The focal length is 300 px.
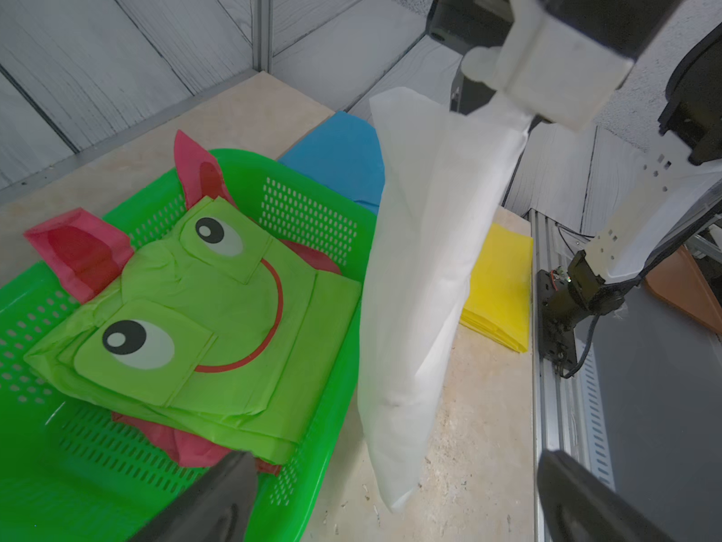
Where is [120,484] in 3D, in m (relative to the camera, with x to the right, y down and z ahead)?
(-0.198, 0.166, 0.262)

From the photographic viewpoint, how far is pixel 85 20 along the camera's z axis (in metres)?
0.422

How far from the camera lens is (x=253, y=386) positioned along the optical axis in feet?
0.961

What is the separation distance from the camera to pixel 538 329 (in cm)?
50.0

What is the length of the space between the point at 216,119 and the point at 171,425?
493 millimetres

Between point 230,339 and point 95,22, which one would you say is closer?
point 230,339

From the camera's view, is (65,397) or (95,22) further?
(95,22)

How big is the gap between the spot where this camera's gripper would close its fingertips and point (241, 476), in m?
0.043

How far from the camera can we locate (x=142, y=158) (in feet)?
1.553

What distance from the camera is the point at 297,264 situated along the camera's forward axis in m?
0.388

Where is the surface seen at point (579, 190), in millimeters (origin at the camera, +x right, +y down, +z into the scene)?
(521, -179, 687)

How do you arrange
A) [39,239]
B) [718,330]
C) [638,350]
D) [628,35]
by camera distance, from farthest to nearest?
[718,330] > [638,350] > [39,239] > [628,35]

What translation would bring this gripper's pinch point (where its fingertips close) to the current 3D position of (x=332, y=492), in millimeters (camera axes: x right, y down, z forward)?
(-36, 152, 204)

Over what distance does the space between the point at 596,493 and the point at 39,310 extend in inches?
13.67

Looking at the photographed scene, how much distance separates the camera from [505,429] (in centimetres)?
38.2

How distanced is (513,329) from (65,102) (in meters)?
0.672

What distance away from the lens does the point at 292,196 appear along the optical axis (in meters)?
0.402

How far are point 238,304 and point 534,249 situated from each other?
584 mm

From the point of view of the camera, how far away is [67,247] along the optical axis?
253 mm

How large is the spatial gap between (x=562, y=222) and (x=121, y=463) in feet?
2.908

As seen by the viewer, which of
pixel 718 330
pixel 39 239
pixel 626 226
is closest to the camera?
pixel 39 239

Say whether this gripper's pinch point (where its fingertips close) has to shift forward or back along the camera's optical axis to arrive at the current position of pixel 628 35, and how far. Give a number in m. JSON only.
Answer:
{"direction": "back", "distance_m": 0.022}

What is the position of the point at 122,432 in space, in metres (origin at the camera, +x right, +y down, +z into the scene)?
(-0.211, 0.134, 0.283)

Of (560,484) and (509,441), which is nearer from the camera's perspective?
(560,484)

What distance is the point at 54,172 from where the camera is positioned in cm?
42.3

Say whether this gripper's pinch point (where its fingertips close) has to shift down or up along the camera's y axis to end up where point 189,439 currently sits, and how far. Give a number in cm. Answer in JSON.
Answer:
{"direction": "down", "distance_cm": 8.1}

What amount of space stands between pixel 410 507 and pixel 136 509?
243mm
